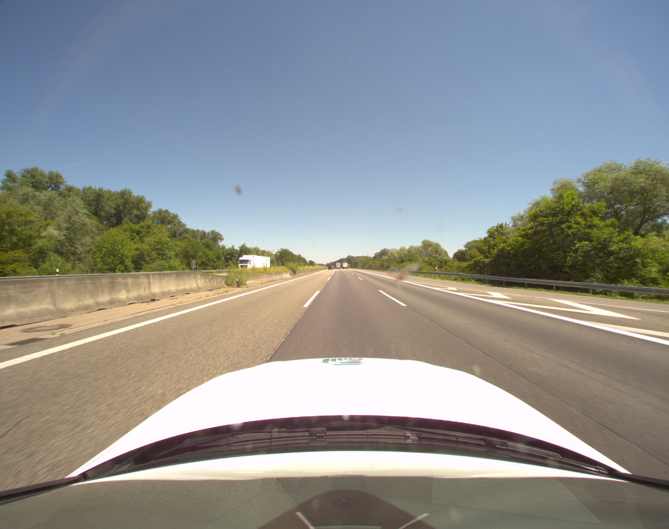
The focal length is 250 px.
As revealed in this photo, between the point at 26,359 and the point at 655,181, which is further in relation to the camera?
the point at 655,181

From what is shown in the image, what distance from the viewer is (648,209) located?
61.1 feet

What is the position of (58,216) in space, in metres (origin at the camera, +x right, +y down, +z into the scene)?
(-40.44, -6.63, 36.02)

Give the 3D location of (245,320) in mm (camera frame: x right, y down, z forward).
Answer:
(-2615, 1592, 7014)

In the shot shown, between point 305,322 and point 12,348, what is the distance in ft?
18.7

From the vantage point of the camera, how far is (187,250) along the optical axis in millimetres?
52374

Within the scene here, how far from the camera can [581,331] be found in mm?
5532

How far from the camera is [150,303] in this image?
10.1 metres

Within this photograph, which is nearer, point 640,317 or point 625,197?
point 640,317

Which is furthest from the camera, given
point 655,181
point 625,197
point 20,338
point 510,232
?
point 510,232

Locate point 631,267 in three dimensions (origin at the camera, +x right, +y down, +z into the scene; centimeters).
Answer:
(1844, 28, 1580)

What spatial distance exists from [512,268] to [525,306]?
48.7ft

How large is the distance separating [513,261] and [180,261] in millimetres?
56070

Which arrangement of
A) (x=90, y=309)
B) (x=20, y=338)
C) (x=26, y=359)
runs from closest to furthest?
1. (x=26, y=359)
2. (x=20, y=338)
3. (x=90, y=309)

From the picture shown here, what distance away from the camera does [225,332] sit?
5.81 metres

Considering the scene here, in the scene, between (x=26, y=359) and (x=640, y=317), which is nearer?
(x=26, y=359)

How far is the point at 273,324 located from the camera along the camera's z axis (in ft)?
21.3

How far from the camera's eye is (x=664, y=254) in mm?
15575

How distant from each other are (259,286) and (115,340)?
45.6ft

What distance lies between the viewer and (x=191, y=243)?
52.0m

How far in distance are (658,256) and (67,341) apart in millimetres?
26779

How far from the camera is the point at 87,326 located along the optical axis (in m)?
6.47

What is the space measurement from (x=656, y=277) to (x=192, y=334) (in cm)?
2375
